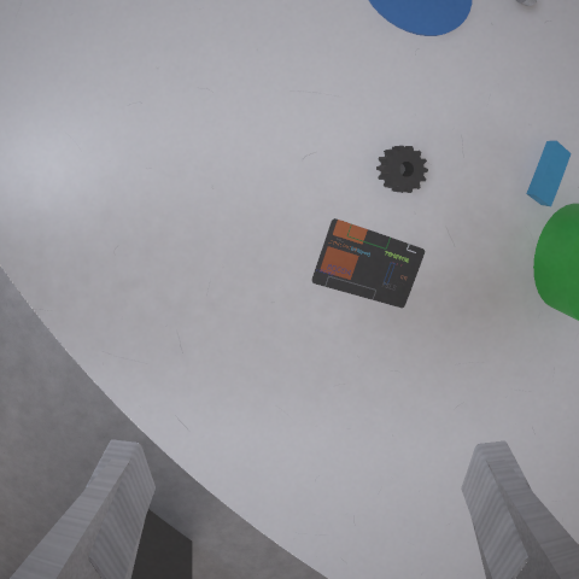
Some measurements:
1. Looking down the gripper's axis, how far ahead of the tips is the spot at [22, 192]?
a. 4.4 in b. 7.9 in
b.
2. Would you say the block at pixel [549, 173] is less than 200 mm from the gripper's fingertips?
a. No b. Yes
a.
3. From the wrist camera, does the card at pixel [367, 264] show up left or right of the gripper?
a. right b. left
a.
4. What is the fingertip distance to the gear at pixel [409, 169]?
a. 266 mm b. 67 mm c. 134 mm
a.
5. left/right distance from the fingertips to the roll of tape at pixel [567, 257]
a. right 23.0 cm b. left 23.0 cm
a.
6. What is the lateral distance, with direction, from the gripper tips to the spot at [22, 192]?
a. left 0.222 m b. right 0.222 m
a.
